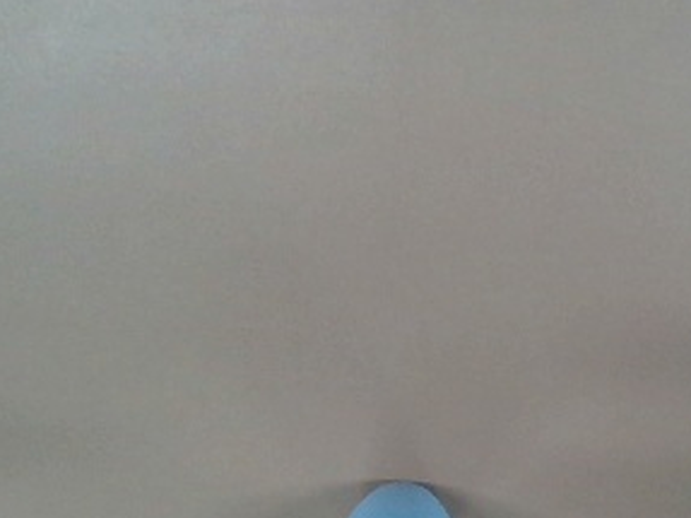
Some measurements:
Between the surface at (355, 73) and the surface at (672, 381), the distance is 25 cm.
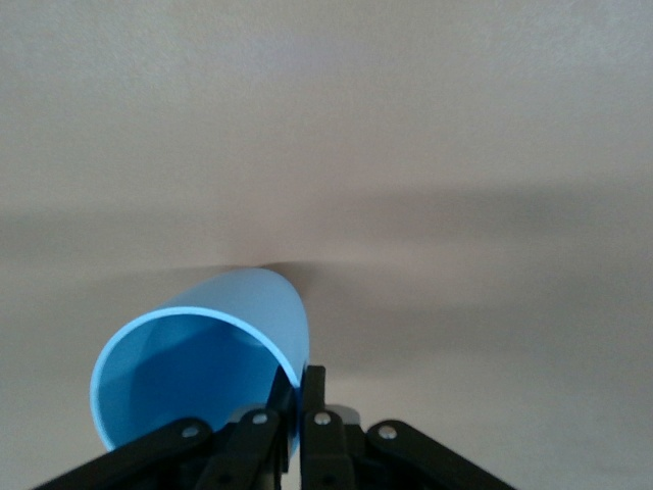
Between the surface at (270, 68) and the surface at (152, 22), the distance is 7 cm.
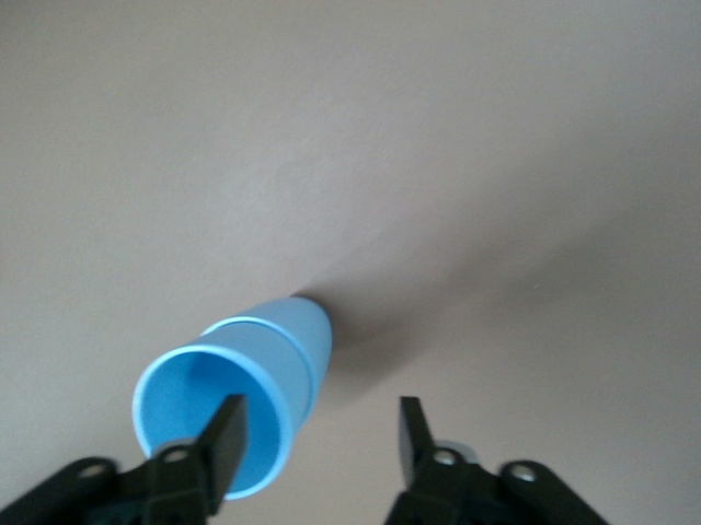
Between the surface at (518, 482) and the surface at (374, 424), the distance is 27 cm.
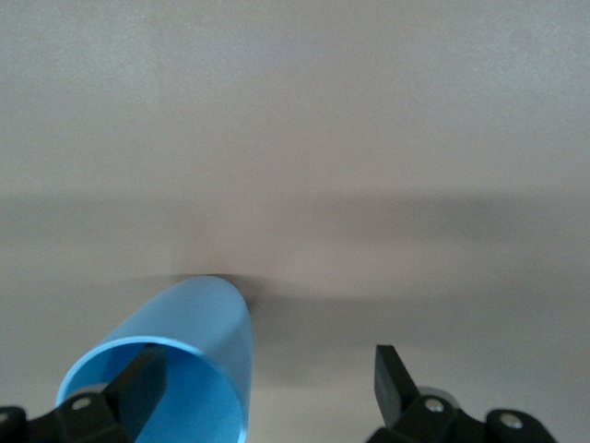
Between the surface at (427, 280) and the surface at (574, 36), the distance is 17 cm.
